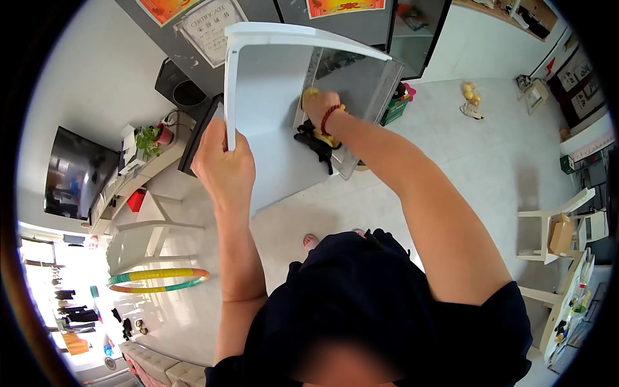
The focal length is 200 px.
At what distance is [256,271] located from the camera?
0.305 metres

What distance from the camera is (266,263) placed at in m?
1.465

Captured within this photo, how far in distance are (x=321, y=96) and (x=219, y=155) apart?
289mm

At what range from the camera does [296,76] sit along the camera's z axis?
41.9 cm

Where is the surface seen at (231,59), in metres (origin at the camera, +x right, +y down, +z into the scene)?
(-0.078, -0.119, 0.134)

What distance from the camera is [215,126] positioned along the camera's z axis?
7.34 inches

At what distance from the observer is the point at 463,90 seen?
53.58 inches

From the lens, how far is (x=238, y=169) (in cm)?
21.3

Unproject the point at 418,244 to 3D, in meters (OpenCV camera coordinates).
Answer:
(0.115, 0.058, 0.204)

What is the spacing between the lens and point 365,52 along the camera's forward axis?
22.4 cm

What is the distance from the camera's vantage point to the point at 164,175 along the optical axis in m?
1.511

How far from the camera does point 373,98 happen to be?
1.128ft

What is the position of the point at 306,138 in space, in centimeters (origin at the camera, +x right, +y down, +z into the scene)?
(-3.1, -14.2, 49.4)
